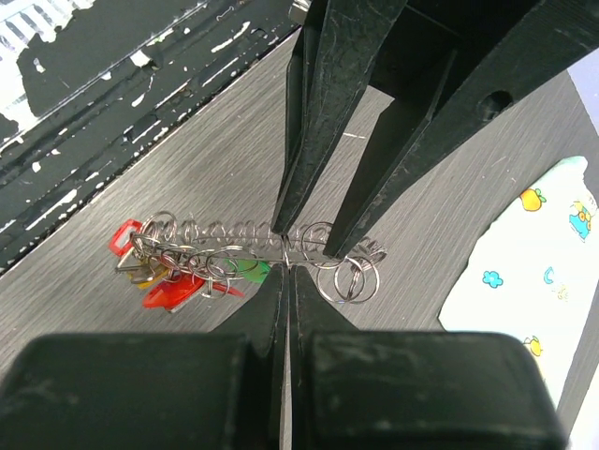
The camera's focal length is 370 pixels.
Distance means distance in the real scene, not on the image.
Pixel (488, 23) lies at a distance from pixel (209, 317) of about 0.28 m.
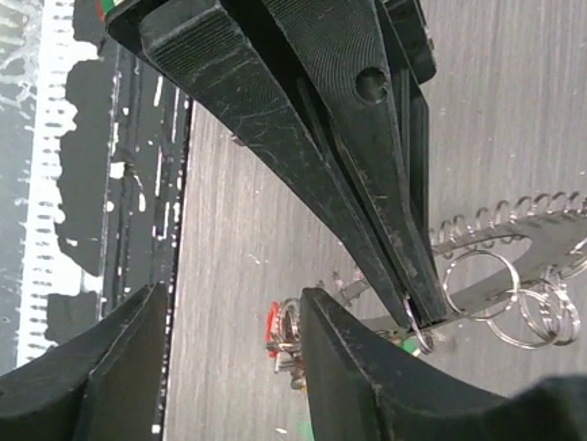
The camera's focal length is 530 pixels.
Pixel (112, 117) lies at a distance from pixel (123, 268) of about 0.12 m.
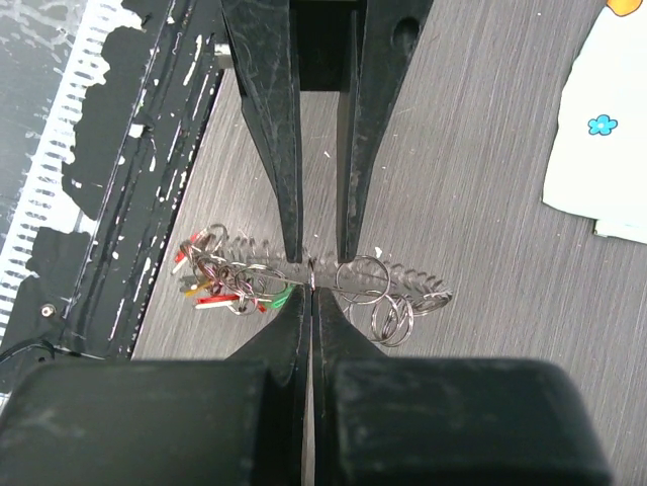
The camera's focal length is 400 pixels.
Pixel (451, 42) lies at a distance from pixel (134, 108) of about 0.32 m.
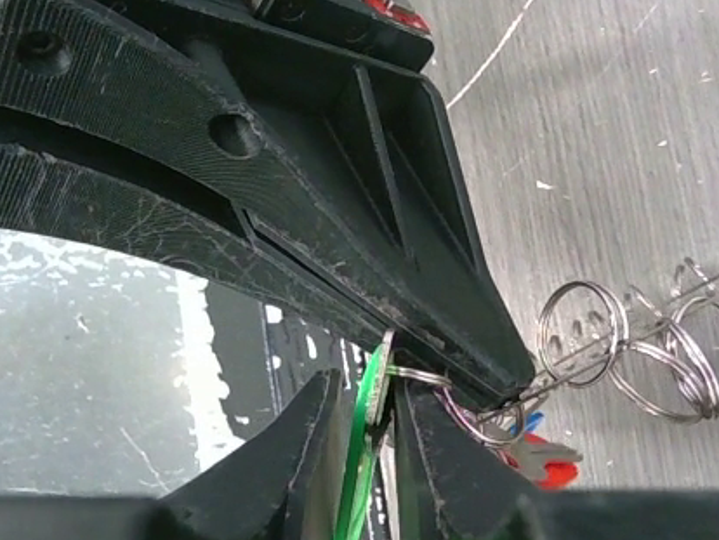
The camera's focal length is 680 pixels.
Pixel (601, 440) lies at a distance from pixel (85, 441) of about 0.36 m.
